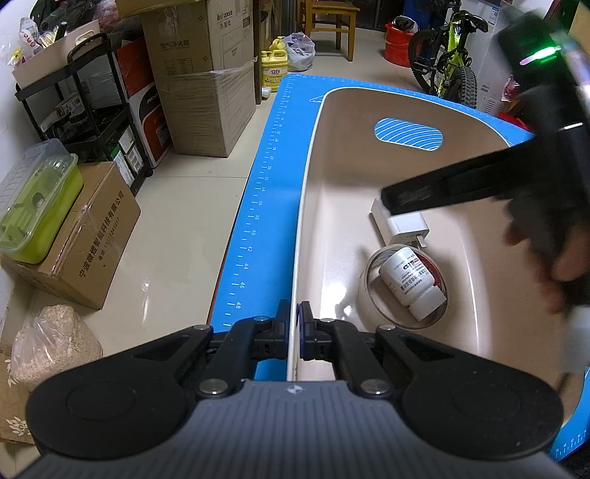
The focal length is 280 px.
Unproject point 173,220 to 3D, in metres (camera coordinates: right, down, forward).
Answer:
(-0.406, -0.071, 0.856)

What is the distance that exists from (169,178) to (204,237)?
13.56 inches

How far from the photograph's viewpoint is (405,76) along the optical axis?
5.300 feet

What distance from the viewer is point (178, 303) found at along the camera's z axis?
0.701 metres

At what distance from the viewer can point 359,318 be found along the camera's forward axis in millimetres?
234

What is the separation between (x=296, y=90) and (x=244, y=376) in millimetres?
512

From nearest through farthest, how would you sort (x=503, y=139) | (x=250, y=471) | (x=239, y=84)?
(x=250, y=471), (x=503, y=139), (x=239, y=84)

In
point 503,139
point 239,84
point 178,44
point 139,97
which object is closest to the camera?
point 503,139

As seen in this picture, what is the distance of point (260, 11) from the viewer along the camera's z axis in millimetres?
935

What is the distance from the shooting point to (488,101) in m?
1.143

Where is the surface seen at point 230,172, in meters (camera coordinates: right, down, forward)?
(-0.241, -0.259, 0.986)

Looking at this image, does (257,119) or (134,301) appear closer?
(134,301)

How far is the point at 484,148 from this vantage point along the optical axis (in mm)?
241

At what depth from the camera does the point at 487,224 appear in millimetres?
241

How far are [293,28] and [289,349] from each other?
2283 mm

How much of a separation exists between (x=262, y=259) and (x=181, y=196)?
77.1 centimetres

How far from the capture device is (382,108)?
0.253 metres

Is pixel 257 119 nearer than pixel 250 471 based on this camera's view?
No

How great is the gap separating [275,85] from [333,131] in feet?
4.182

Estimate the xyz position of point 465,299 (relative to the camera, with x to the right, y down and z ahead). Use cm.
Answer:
(17.6, 5.9, 24.2)

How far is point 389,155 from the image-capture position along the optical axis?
0.295m

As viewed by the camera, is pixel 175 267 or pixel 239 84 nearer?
pixel 175 267

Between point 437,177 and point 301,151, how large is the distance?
260mm
